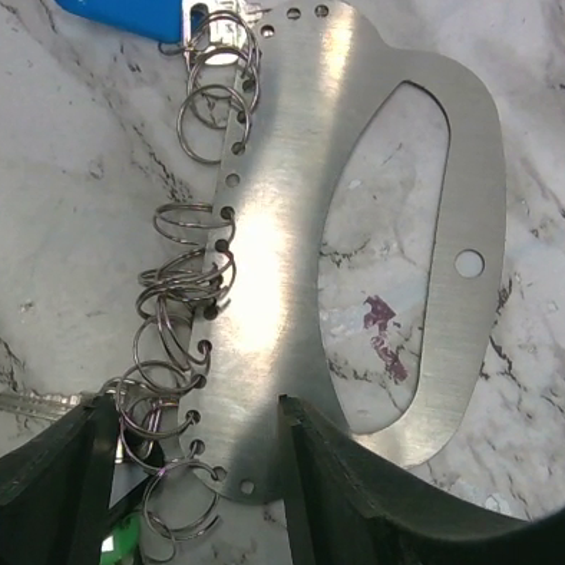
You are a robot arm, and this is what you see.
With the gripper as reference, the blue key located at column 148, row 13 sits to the left.
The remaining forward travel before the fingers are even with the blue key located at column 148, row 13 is 107 mm.
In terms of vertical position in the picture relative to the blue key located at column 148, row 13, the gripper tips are further down.
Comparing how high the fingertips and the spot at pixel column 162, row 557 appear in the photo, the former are higher.
